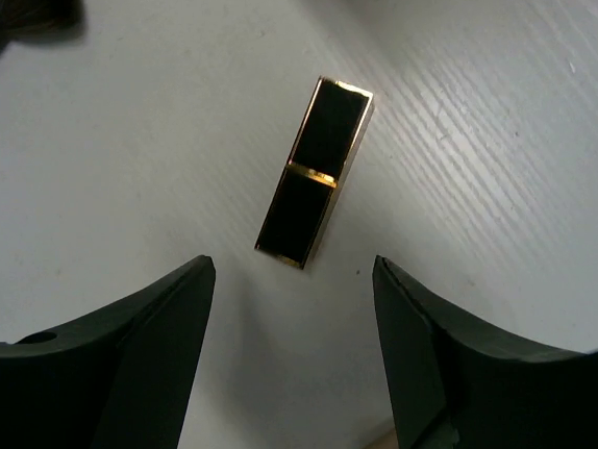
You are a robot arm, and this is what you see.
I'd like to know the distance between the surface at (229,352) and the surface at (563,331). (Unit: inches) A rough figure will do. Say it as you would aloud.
six inches
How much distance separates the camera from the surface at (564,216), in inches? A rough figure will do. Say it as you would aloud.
six inches
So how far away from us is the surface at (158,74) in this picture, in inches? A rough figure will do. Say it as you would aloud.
eight inches
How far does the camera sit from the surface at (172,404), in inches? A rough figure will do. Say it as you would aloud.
four inches
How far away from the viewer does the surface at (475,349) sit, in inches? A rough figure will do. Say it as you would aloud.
three inches
